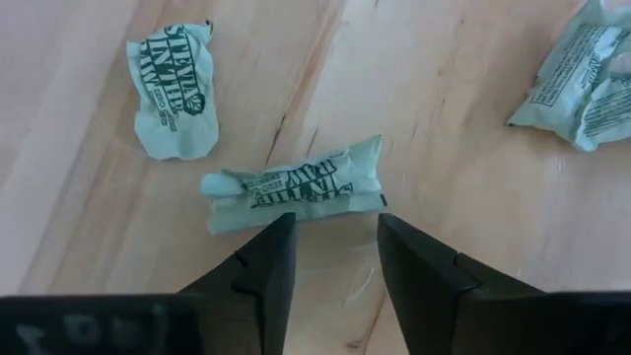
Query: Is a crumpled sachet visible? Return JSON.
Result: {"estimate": true}
